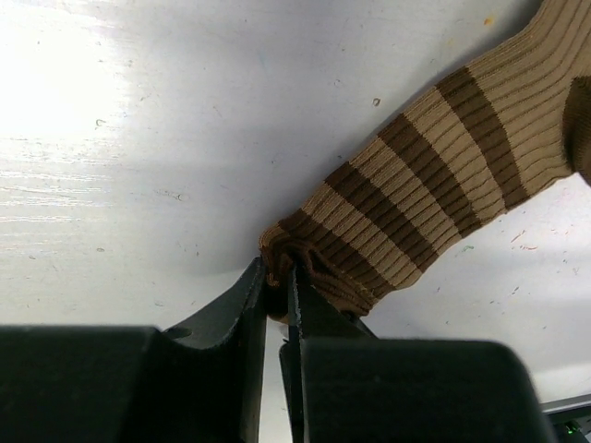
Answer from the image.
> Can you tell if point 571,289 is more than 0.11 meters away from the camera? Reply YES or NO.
YES
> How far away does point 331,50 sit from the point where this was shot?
0.110 meters.
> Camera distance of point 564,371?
Roughly 0.337 meters from the viewpoint.
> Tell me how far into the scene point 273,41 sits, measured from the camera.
It's 0.104 meters away.
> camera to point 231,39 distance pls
0.101 meters.
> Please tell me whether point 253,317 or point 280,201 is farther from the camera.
Point 280,201 is further.
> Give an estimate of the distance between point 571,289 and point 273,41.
Just about 0.257 meters.
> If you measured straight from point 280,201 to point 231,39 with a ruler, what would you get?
I'd say 0.059 meters.
